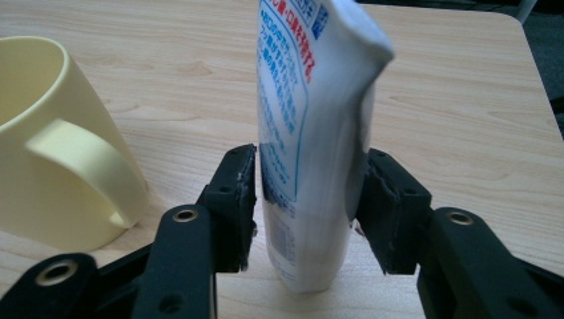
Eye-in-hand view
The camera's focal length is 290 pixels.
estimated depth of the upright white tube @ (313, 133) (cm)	6.5
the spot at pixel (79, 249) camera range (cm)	16.9
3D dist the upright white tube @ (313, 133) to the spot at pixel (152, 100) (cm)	24.4
